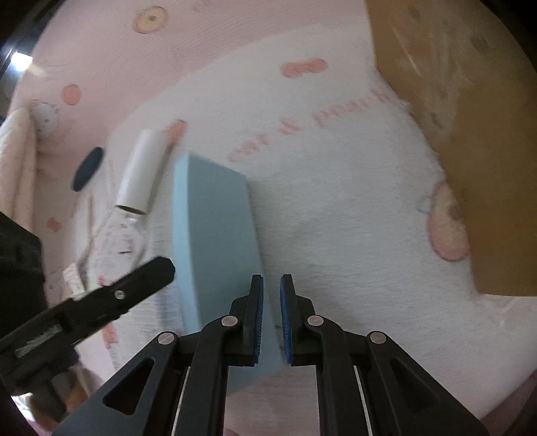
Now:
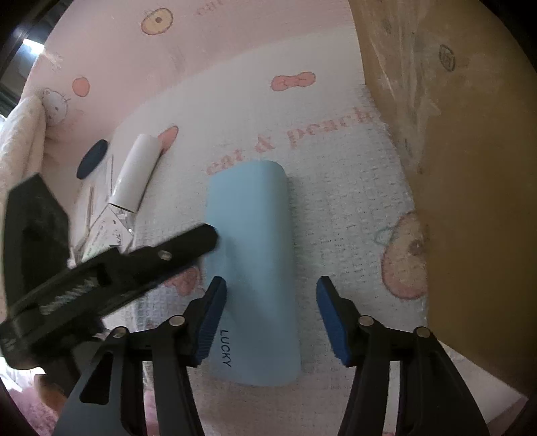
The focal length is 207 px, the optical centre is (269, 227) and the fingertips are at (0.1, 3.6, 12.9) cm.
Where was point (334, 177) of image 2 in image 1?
[368, 153]
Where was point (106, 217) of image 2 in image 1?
[114, 221]
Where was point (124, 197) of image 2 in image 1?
[132, 199]
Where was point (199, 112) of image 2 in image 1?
[207, 104]
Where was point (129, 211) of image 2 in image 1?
[139, 213]
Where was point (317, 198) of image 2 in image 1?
[356, 173]
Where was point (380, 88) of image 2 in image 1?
[399, 69]
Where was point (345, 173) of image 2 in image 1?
[378, 149]
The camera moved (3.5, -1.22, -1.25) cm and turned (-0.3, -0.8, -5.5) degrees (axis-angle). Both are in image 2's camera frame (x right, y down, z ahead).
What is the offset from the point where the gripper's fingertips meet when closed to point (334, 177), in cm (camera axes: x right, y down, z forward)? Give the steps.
Same point in image 1: (368, 153)
Lens distortion: too large to triangulate
Depth by eye ≈ 15.4 cm
Right of the camera ≈ 5.1 cm
Down from the camera ≈ -3.9 cm
Offset = (right, down, depth) - fingertips = (5.1, -3.9, 15.4) - (0.1, 3.6, 12.9) = (5.0, -7.5, 2.5) cm
Between the fingers? no
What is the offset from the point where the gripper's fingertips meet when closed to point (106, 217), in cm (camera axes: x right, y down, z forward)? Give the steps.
Same point in image 1: (114, 221)
Lens distortion: too large to triangulate
Depth by eye ≈ 21.1 cm
Right of the camera ≈ -21.5 cm
Down from the camera ≈ -1.3 cm
Offset = (right, down, depth) - fingertips = (-21.5, -1.3, 21.1) - (0.1, 3.6, 12.9) = (-21.6, -4.9, 8.2) cm
Between the fingers? no
